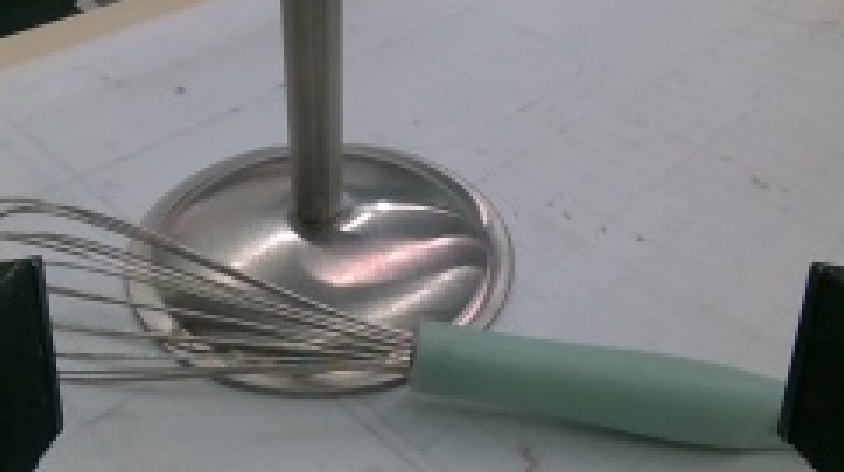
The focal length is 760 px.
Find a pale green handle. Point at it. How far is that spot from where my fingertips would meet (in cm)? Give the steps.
Where the fingertips would meet: at (408, 298), depth ~ 11.4 cm
Pale green handle: at (656, 396), depth ~ 21.7 cm
Forward = object depth - fingertip depth = 21.7 - 11.4 = 10.3 cm
Right of the fingertips ~ 8.0 cm
Down from the fingertips ~ 3.5 cm
Total distance = sqrt(forward**2 + right**2 + down**2) = sqrt(10.3**2 + 8.0**2 + 3.5**2) = 13.5 cm
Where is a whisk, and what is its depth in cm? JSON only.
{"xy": [232, 326], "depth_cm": 26.0}
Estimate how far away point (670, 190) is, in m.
0.328
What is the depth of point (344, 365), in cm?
24.8
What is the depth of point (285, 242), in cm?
29.5
